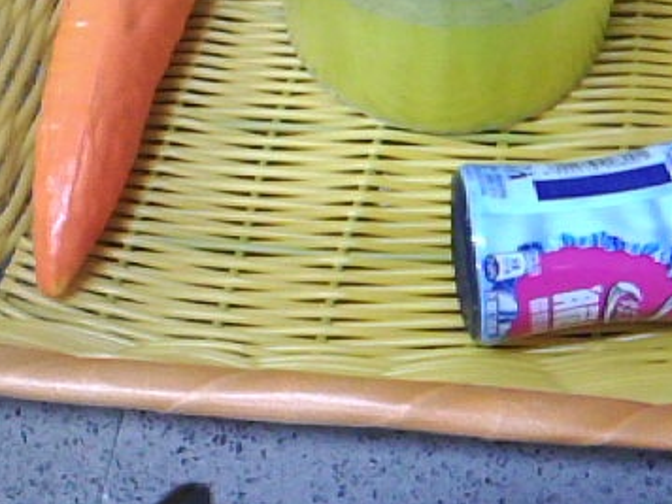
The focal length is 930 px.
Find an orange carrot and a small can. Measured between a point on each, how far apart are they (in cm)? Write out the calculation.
Orange carrot: pixel (114, 57), depth ~ 27.6 cm
Small can: pixel (612, 242), depth ~ 22.8 cm
Offset in the image plane ~ 15.0 cm
Depth offset = 27.6 - 22.8 = 4.8 cm
Total distance = sqrt(offset in the image plane**2 + depth offset**2) = sqrt(15.0**2 + 4.8**2) = 15.7 cm
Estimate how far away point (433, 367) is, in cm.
24.5
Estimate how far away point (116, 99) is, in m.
0.274
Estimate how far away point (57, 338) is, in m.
0.230
